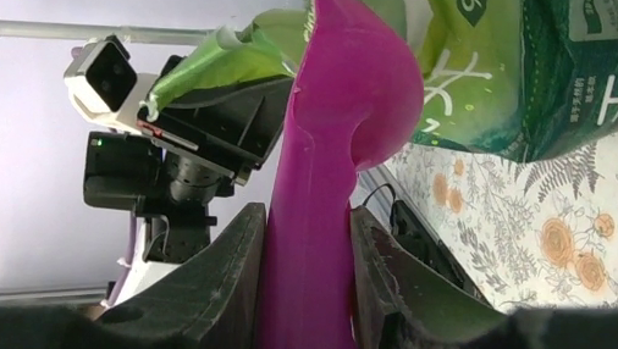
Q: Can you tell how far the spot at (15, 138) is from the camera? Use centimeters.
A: 83.2 cm
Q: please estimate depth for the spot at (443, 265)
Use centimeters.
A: 62.8 cm
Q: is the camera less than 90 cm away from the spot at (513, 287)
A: Yep
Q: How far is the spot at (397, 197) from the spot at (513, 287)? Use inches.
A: 11.6 in
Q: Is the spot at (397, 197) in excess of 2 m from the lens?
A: Nope
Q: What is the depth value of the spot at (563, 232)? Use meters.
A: 0.424 m
